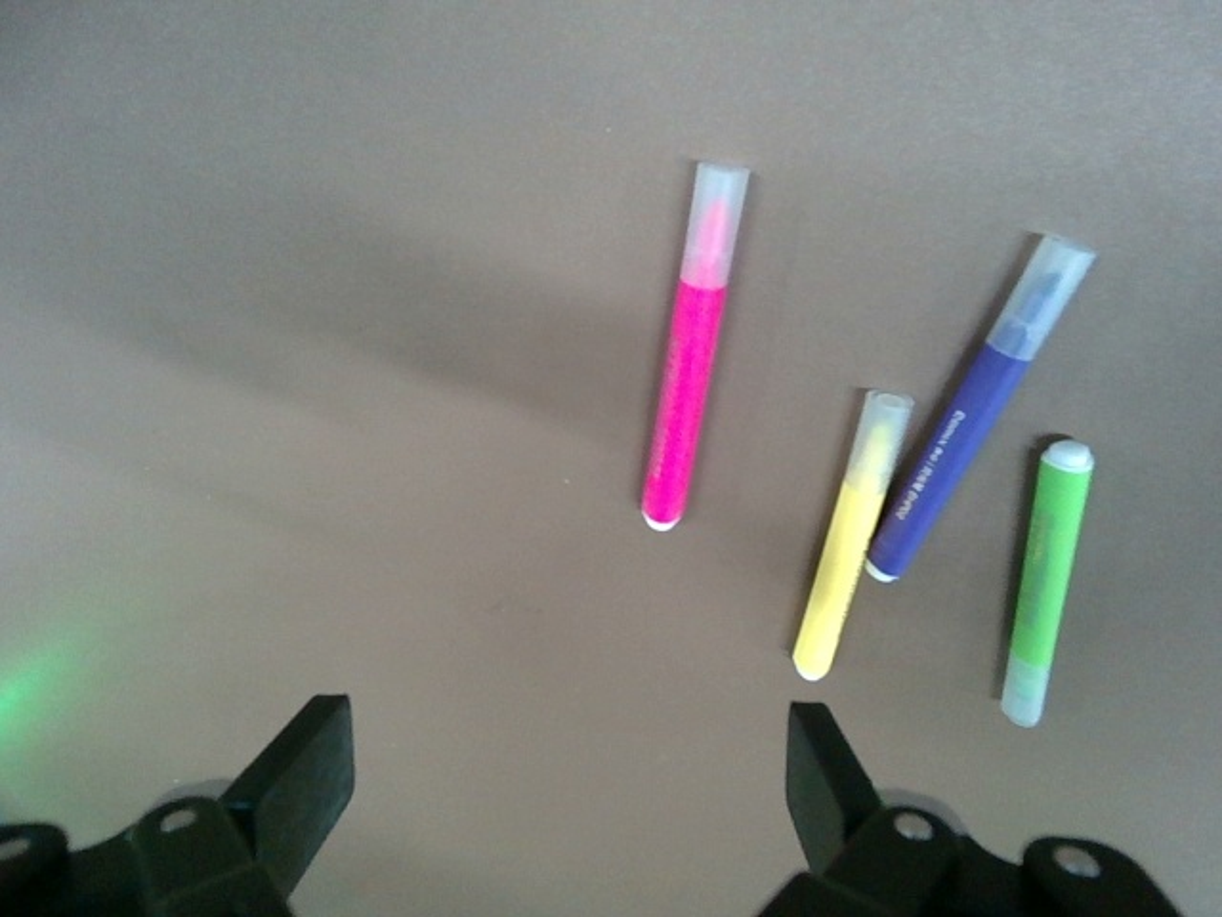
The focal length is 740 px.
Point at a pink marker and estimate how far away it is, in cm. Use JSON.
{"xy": [686, 373], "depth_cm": 25.0}
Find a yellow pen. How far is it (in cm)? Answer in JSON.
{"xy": [848, 535], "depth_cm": 27.5}
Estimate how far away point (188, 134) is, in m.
0.242
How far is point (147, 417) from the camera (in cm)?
30.7
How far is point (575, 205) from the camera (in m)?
0.236
